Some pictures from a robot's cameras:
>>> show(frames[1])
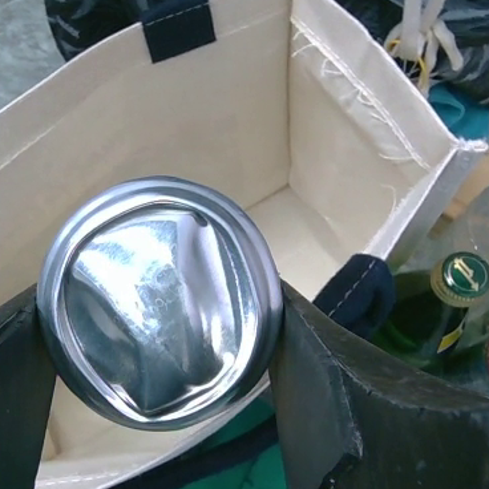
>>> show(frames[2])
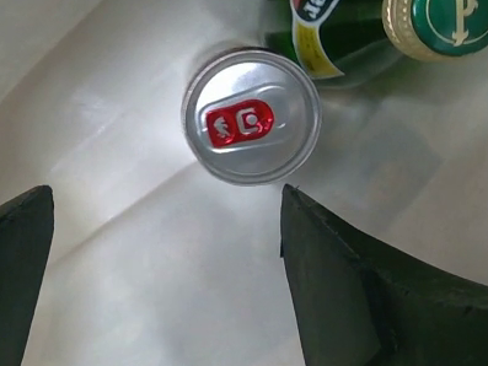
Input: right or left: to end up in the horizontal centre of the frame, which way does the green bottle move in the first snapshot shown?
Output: Left
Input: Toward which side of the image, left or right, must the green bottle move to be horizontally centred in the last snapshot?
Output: Left
